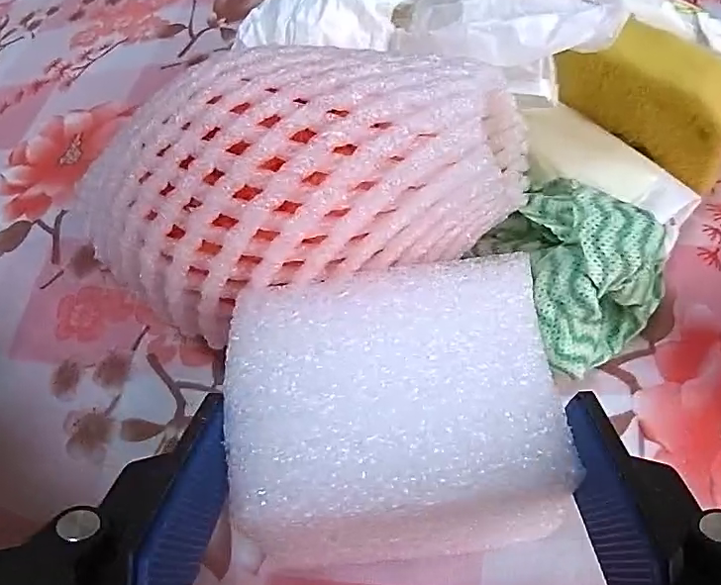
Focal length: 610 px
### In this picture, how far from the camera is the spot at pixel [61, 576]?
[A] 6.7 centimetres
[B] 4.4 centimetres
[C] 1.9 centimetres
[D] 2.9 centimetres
A

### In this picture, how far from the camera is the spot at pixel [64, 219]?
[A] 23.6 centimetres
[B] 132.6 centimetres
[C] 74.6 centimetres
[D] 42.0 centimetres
A

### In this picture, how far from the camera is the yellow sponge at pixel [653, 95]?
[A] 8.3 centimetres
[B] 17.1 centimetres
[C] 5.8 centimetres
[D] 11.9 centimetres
B

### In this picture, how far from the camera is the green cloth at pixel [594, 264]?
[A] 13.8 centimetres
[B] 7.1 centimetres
A

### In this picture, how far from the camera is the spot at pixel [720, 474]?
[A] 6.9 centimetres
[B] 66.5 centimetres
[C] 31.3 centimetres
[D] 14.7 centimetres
D

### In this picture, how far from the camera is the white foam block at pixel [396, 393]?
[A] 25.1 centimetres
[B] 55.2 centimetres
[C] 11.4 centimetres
C

